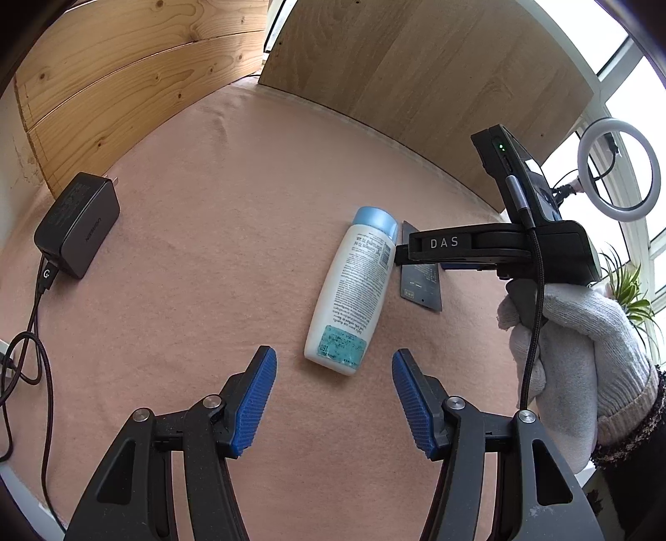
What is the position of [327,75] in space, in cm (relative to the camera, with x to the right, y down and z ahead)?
(-1.1, -33.2, 31.1)

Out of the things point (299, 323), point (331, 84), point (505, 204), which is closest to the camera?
point (505, 204)

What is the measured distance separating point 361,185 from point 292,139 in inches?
3.98

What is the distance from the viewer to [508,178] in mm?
112

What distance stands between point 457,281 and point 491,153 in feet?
0.550

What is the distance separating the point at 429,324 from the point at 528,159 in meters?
0.165

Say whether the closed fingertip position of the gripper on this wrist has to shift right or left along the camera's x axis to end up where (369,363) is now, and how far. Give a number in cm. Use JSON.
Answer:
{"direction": "right", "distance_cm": 2.6}

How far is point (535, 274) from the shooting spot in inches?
4.17

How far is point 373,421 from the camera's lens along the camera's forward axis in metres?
0.158

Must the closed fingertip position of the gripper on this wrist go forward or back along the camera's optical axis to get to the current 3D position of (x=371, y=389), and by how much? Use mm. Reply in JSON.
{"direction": "forward", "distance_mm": 39}

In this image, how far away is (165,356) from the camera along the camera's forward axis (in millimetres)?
124

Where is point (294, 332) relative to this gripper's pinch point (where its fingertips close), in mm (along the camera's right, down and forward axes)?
(-26, -3, 36)

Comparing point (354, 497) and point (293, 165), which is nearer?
point (354, 497)

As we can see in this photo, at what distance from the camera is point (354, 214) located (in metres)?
0.244

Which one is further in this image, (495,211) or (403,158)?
(495,211)

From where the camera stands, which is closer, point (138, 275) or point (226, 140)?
point (138, 275)

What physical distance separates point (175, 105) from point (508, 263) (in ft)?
1.177

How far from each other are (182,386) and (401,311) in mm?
175

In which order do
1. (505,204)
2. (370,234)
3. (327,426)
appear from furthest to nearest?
(370,234) > (327,426) > (505,204)

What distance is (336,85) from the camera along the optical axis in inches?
12.74

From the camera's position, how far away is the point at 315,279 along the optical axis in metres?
0.192

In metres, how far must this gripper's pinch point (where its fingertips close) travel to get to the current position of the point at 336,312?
0.035

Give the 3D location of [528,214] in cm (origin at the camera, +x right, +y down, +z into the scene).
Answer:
(10.3, -3.7, 10.3)

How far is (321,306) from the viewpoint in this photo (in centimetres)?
16.4

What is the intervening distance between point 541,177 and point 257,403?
213 millimetres

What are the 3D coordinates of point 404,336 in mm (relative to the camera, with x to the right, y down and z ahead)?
(58, 44, 202)

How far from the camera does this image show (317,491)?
12.1 centimetres
